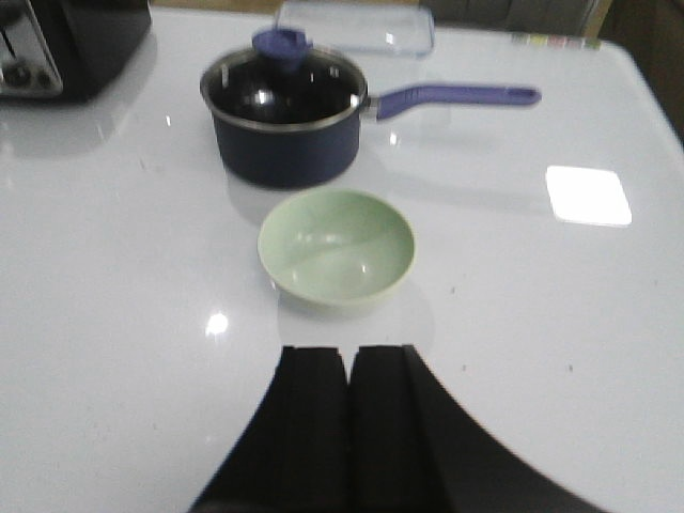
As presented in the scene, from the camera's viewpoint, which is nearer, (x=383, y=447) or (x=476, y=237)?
(x=383, y=447)

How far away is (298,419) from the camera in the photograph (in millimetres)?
90

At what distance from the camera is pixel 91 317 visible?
1.484 feet

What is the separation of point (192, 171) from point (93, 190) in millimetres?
103

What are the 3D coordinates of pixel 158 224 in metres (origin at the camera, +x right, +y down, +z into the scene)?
(-0.180, -0.019, 0.527)

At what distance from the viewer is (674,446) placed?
1.308 feet

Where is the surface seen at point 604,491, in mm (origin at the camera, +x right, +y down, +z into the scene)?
(188, 174, 375)

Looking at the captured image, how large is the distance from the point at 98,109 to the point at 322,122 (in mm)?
317

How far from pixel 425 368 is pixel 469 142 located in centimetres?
56.7

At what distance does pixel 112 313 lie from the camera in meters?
0.456

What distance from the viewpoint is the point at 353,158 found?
0.596 meters

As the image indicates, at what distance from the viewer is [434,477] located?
0.078 metres

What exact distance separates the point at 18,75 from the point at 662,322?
72.4cm

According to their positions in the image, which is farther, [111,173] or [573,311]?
[111,173]

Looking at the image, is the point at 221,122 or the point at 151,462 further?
the point at 221,122

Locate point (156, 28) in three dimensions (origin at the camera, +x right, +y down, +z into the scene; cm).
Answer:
(-27.4, -32.5, 79.9)

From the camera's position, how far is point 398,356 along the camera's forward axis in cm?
11.4

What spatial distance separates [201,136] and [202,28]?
0.889ft

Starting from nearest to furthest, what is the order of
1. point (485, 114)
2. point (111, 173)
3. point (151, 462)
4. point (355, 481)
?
point (355, 481) → point (151, 462) → point (111, 173) → point (485, 114)

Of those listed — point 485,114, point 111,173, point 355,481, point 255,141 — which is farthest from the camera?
point 485,114

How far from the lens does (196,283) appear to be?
0.482 metres

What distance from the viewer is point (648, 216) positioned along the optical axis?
1.852ft

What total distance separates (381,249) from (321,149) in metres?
0.124
